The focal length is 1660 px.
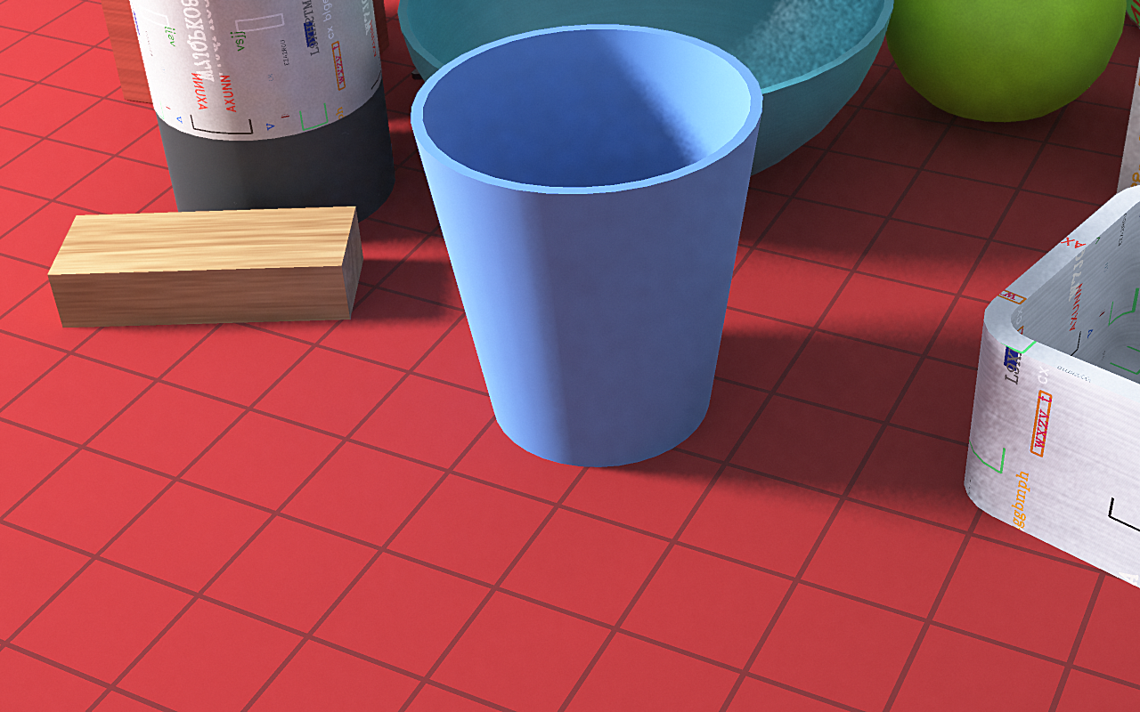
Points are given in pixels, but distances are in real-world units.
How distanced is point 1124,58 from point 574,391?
0.307 meters

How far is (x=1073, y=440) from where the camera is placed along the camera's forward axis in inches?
15.56

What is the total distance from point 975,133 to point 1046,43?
1.96 inches

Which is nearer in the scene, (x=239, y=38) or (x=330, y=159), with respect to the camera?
(x=239, y=38)

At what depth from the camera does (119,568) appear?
1.403 feet

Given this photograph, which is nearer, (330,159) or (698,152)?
(698,152)

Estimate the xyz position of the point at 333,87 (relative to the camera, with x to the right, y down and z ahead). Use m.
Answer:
(-0.075, -0.085, 0.524)

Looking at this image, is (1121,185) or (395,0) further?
(395,0)

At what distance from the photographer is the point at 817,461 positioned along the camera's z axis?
0.447 metres

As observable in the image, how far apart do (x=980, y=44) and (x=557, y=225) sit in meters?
0.218

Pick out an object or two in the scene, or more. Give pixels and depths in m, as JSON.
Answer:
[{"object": "block", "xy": [208, 267], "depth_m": 0.502}]

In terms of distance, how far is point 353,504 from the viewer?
443mm

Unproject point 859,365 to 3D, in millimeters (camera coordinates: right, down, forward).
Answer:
(84, 3, 480)

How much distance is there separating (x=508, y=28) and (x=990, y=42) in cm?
17.5

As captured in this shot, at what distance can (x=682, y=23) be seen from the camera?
62.3cm

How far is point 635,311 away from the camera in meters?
0.411

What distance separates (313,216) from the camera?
52.3 centimetres

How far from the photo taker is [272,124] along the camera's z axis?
1.707 feet
